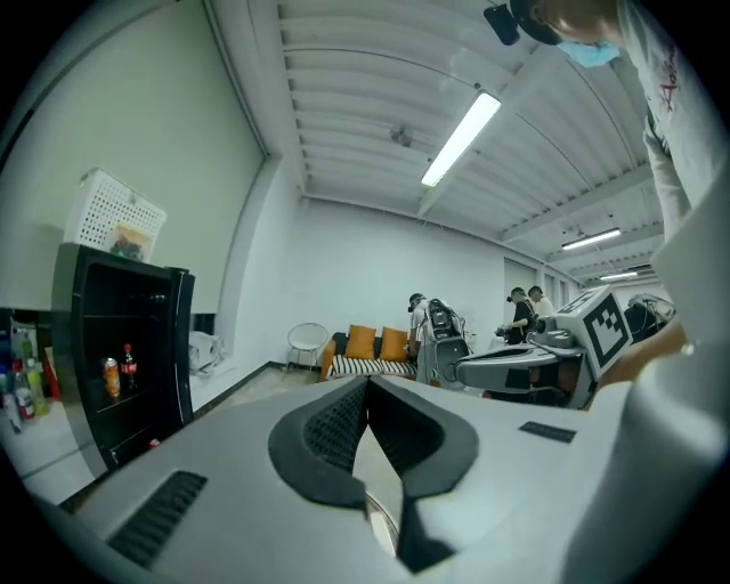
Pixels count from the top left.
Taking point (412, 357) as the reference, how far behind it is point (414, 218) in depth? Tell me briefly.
Depth-wise, point (414, 218) exceeds point (412, 357) by 0.56 m.

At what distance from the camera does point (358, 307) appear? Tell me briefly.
The range from the camera to point (358, 307) is 2.58 m.

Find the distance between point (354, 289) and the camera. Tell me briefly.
From the lens, point (354, 289) is about 2.60 m away.

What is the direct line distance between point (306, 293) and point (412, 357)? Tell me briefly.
The actual distance between point (306, 293) and point (412, 357) is close to 1.81 m.

